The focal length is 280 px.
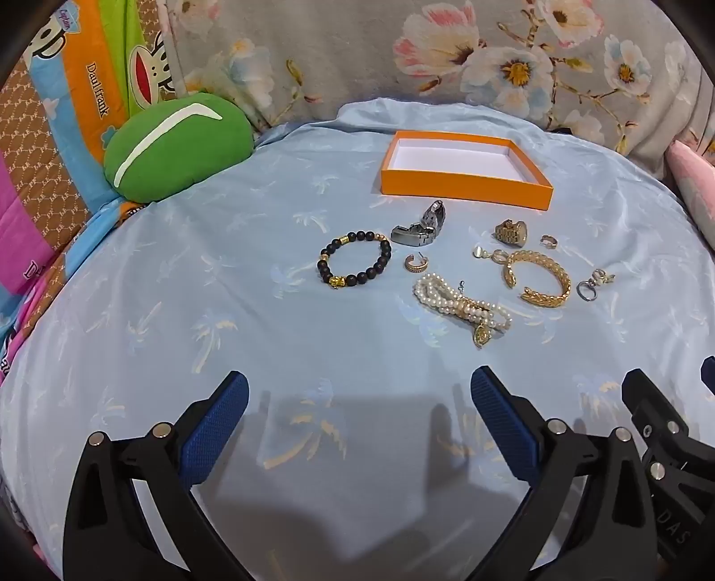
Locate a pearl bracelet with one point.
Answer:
[463, 309]

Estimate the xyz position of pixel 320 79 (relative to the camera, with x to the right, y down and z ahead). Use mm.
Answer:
(-80, -456, 466)

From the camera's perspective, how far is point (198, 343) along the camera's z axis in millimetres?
172

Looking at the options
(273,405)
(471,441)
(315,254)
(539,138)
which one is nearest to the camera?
(471,441)

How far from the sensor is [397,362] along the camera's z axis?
0.152 meters

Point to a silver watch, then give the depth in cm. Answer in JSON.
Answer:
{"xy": [418, 230], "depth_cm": 23.8}

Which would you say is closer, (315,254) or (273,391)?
(273,391)

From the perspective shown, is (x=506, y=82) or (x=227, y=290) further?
(x=506, y=82)

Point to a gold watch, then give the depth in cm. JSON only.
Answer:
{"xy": [512, 233], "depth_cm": 21.3}

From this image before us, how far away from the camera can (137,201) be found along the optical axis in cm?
41.4

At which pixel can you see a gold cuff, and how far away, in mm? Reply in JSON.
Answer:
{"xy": [541, 277], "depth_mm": 188}

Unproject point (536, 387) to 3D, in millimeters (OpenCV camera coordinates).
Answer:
(102, 55, 126)

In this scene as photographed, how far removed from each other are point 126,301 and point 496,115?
67.2 centimetres

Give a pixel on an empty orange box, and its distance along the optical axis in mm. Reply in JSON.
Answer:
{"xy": [465, 186], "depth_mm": 276}

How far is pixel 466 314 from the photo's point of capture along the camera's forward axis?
16.3cm

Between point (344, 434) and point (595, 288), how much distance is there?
228 millimetres

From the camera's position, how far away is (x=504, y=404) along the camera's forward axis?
0.081 meters

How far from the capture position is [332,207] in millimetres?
296

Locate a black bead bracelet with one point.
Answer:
[355,259]

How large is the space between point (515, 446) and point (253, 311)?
0.179 m

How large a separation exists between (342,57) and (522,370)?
0.613 meters

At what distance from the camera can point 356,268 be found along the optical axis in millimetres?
215

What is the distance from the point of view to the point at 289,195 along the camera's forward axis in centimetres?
33.1
